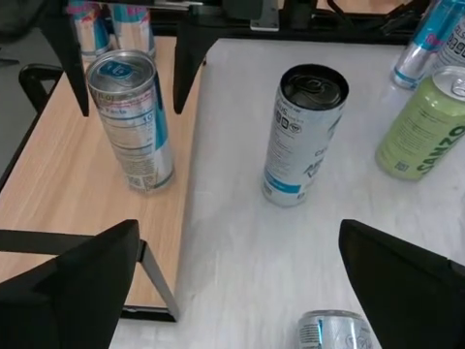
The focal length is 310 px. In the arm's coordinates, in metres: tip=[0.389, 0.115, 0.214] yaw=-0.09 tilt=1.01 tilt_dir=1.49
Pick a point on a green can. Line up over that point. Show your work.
Green can: at (449, 105)
Spot straight below the gripper: (223, 346)
Offset right in the image ~ 0.218 m
Offset up in the image ~ 0.183 m
Image right, in the arm's axes = (cos(yaw), sin(yaw)) = (cos(-0.09), sin(-0.09)) = (0.996, -0.090)
Image up, in the arm's axes = (-sin(yaw), cos(yaw)) = (0.090, 0.996)
Move = offset right * image right + offset up * image up = 0.218 * (0.996, -0.090) + 0.183 * (0.090, 0.996) = (0.234, 0.163) m
Target = tip + move = (0.389, 0.115) + (0.234, 0.163) = (0.623, 0.278) m
Distance to move = sqrt(0.234**2 + 0.163**2) = 0.285 m
Already lined up (within 0.02 m)? 0.285 >= 0.02, so no
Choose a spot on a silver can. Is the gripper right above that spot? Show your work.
Silver can: at (332, 329)
Spot straight below the gripper: (223, 346)
Offset right in the image ~ 0.083 m
Offset up in the image ~ 0.002 m
Image right, in the arm's axes = (cos(yaw), sin(yaw)) = (cos(-0.09), sin(-0.09)) = (0.996, -0.090)
Image up, in the arm's axes = (-sin(yaw), cos(yaw)) = (0.090, 0.996)
Move = offset right * image right + offset up * image up = 0.083 * (0.996, -0.090) + 0.002 * (0.090, 0.996) = (0.083, -0.005) m
Target = tip + move = (0.389, 0.115) + (0.083, -0.005) = (0.472, 0.110) m
Distance to move = sqrt(0.083**2 + (-0.005)**2) = 0.083 m
Lined up (within 0.02 m)? 0.083 >= 0.02, so no
